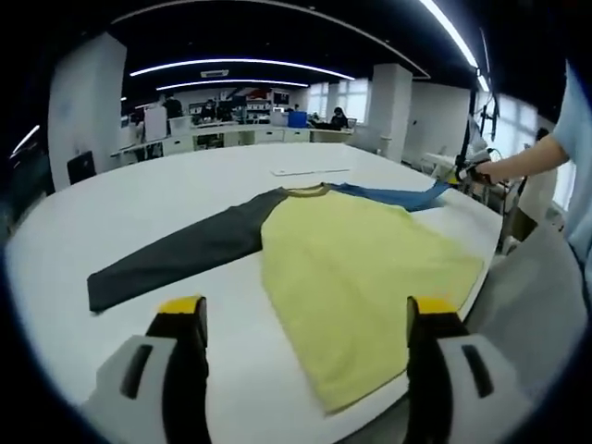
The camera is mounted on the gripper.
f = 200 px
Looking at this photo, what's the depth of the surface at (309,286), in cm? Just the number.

23.2

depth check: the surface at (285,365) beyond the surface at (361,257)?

No

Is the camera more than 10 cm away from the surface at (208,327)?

Yes

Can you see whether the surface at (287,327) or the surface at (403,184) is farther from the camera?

surface at (403,184)

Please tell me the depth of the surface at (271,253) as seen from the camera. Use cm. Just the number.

27.9

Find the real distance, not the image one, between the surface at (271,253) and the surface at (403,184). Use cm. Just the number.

54.9

